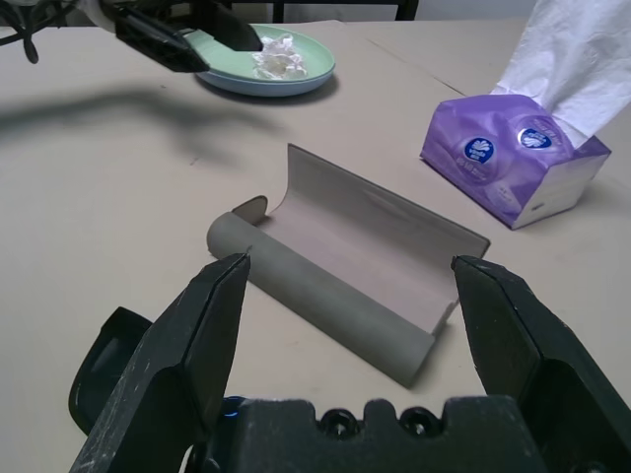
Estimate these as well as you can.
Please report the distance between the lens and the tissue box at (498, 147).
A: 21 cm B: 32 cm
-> B
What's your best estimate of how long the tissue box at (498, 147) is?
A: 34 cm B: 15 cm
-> B
